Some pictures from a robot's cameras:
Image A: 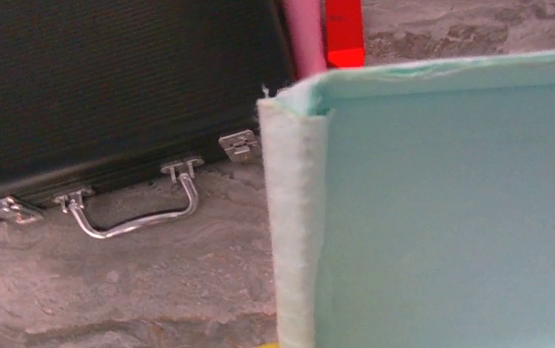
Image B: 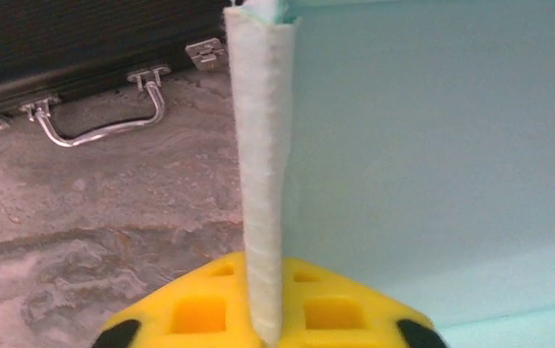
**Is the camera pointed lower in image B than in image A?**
yes

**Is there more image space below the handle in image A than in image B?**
no

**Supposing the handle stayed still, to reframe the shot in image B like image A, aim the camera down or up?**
up

